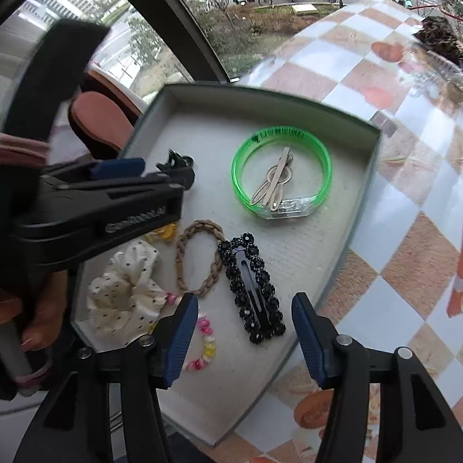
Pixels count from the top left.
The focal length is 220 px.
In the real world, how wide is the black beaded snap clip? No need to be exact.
3cm.
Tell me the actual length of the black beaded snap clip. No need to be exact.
8cm.
